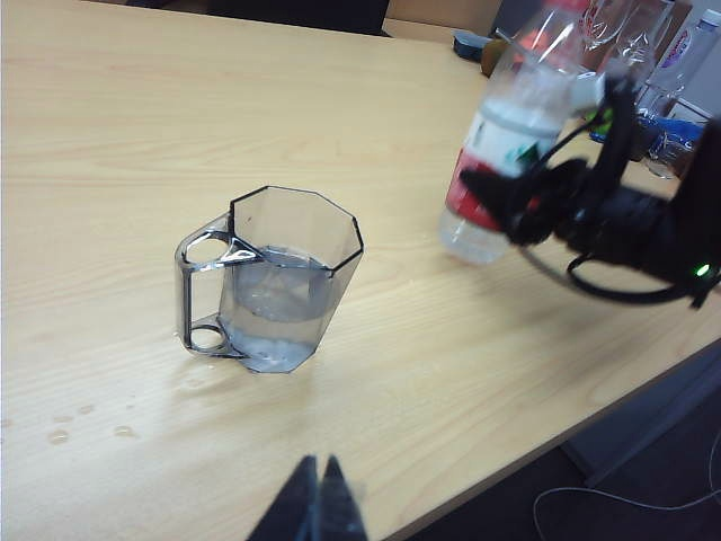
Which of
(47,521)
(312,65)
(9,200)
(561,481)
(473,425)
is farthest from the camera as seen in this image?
(561,481)

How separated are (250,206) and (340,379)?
0.134m

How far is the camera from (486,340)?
0.434m

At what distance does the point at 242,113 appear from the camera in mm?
621

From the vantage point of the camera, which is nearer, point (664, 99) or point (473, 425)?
point (473, 425)

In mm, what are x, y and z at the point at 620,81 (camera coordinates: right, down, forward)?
(175, -133, 361)

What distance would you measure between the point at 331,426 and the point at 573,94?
0.293 m

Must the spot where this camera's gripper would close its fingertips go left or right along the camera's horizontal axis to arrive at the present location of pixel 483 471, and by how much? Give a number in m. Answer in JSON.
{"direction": "right", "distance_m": 0.083}

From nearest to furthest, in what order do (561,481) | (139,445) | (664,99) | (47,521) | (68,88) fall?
(47,521) < (139,445) < (68,88) < (664,99) < (561,481)

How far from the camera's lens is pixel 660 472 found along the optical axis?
4.728ft

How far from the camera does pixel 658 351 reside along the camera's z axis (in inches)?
19.50

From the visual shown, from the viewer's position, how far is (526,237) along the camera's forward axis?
1.351 feet

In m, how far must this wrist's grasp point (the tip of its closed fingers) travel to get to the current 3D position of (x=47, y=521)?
0.223

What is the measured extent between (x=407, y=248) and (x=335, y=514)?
0.429 m

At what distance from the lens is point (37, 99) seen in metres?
0.512

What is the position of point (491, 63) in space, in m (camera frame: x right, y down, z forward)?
(0.249, -0.426, 1.052)

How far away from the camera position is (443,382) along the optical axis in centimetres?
38.3

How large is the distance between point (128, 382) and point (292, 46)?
0.700 m

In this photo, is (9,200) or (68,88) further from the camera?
(68,88)

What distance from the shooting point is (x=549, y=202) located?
1.300 feet

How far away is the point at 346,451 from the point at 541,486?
1160 mm

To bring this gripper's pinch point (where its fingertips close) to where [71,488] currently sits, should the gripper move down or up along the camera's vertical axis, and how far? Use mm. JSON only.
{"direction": "down", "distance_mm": 71}

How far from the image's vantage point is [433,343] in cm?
41.2

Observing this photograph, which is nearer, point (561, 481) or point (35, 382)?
point (35, 382)

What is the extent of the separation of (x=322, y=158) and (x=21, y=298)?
1.132 ft

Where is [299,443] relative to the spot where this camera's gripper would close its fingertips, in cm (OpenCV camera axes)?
(-3.4, 6.7, 21.7)

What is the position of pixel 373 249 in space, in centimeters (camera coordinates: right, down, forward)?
(0.3, -2.1, 48.5)
